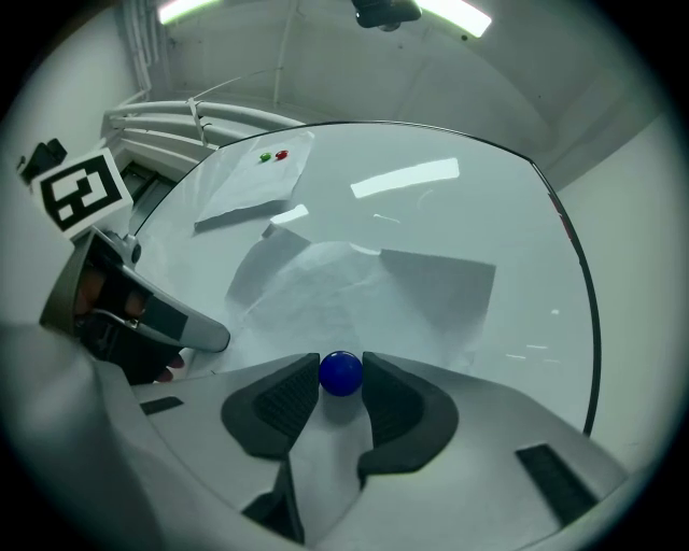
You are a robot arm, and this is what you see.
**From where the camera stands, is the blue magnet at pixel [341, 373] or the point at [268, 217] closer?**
The blue magnet at pixel [341, 373].

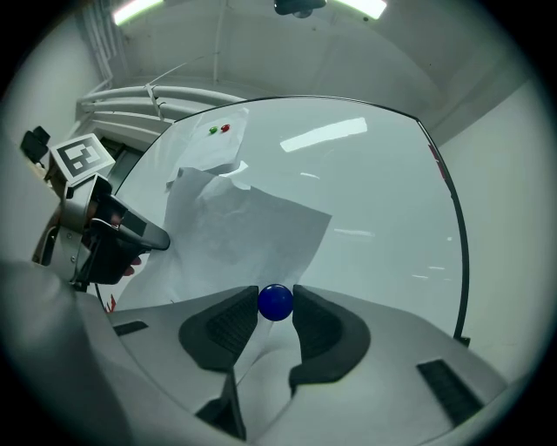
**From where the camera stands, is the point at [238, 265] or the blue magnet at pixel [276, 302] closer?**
The blue magnet at pixel [276, 302].

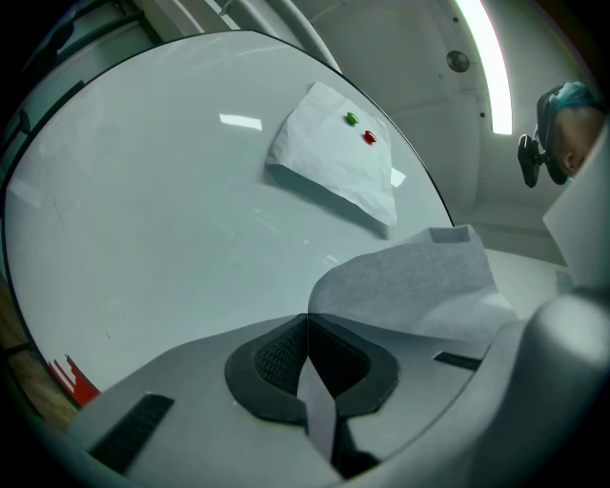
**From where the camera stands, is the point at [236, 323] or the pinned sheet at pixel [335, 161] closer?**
The point at [236, 323].

